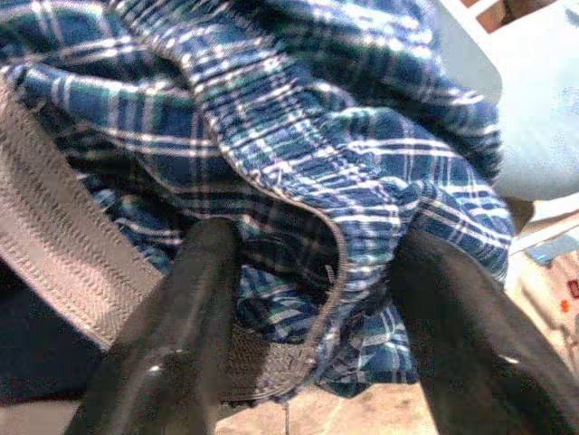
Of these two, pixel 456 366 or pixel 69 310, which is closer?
pixel 456 366

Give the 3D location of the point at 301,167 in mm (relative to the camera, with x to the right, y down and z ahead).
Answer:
(2, -12, 87)

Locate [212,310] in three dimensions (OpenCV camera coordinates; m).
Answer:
(-0.015, 0.016, 0.066)

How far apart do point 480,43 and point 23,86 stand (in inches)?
13.15

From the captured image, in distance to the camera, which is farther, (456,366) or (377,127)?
(377,127)

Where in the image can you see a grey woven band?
[63,246]

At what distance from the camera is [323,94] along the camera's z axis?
0.094m

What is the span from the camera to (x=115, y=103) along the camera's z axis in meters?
0.088

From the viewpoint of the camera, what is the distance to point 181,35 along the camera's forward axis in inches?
3.30

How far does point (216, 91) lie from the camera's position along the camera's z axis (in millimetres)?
84

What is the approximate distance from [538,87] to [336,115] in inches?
24.60

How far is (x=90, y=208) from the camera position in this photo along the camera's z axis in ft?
0.368

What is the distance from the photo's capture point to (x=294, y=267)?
4.13 inches

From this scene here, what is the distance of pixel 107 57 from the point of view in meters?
0.089

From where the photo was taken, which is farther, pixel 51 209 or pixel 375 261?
pixel 51 209

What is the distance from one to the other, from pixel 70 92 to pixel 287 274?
0.235 feet

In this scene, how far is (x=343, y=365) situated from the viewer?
11.7 centimetres

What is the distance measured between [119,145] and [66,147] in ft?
0.079
